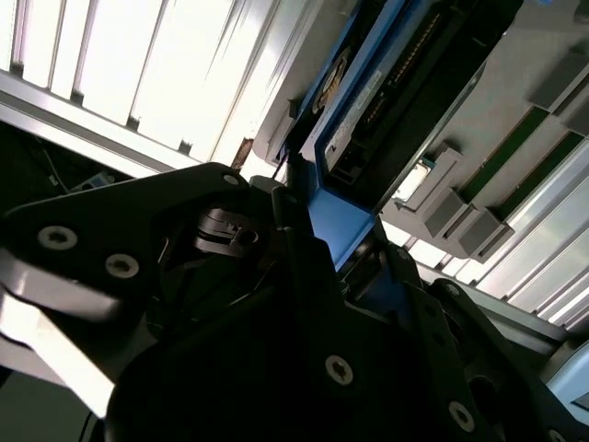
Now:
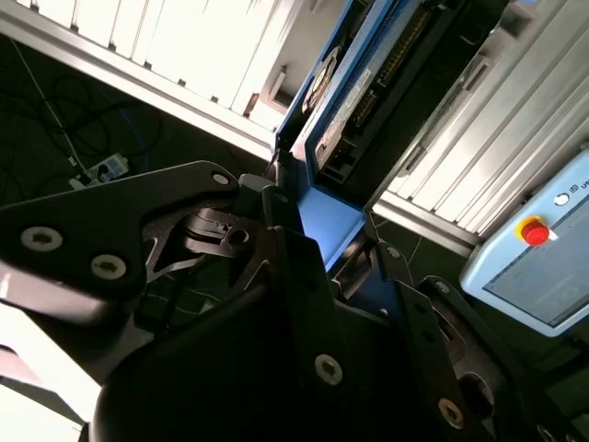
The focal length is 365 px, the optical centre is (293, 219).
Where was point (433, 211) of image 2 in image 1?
[502, 299]
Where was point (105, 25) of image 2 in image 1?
[0, 35]
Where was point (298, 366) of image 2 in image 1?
on the gripper
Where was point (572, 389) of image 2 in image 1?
out of view
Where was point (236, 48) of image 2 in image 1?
[214, 72]
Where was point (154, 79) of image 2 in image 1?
[88, 120]
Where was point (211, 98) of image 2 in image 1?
[179, 148]
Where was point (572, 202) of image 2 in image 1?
out of view
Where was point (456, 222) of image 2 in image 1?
[533, 312]
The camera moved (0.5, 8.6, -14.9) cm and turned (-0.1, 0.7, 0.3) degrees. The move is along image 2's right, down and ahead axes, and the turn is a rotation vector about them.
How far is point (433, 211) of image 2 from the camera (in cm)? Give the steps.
In image 1: (502, 299)
Lens distortion: small
Without the rotation = (502, 299) rotated by (0.1, -0.7, -0.3) degrees = (496, 297)
Shift in y = 297 − 211 = 86 px
Pixels from centre = 297 − 219 = 78 px
Depth = (focal length × move down − pixels from centre × move ahead) / shift = (365 × 8.6 − 78 × (-14.9)) / 86 = (3139 − (-1162.2)) / 86 = 4301.2 / 86 = 50.0 cm
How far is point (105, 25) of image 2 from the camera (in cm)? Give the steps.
In image 1: (0, 35)
Lens distortion: small
Without the rotation = (0, 35) rotated by (0.1, -0.7, -0.3) degrees = (-9, 34)
Shift in x = -9 − 105 = -114 px
Pixels from centre = -9 − 293 = -302 px
Depth = (focal length × move right − pixels from centre × move ahead) / shift = (365 × 0.5 − (-302) × (-14.9)) / (-114) = (182.5 − 4499.8) / (-114) = -4317.3 / (-114) = 37.9 cm
